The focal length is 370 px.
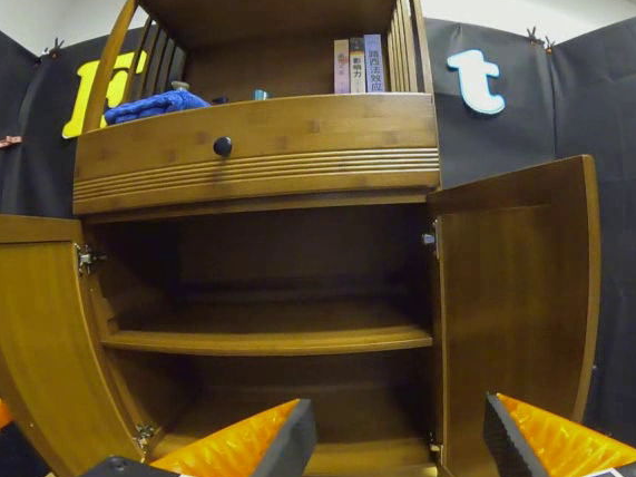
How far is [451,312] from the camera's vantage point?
404 mm

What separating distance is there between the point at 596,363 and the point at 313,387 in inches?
35.83

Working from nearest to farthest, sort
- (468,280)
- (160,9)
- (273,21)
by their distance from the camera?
(468,280)
(160,9)
(273,21)

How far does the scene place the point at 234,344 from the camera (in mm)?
497

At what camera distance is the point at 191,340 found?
520 mm

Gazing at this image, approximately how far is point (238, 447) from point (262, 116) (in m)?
0.434

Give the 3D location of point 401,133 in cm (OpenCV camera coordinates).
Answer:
(10.5, -15.8, 44.1)

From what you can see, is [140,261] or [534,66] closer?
[140,261]

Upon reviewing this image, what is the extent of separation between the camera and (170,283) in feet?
2.627

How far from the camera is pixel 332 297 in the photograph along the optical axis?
0.786 meters

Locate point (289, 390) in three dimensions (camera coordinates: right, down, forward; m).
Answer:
(-0.089, 0.429, 0.827)

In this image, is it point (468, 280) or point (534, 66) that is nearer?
point (468, 280)

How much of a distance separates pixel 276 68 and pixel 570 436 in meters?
0.952

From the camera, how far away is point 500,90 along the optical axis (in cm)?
101.5

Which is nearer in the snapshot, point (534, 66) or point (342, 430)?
point (342, 430)

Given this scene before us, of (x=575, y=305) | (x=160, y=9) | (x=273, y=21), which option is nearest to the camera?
(x=575, y=305)

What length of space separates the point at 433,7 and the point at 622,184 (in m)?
0.982

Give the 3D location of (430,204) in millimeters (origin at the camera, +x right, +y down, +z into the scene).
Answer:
(144, -51, 443)

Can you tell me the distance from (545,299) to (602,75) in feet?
3.856

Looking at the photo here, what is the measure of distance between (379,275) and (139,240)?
1.813 ft

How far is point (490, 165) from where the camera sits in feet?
3.317

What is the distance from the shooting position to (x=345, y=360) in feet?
2.726

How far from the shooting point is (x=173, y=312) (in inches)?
27.87
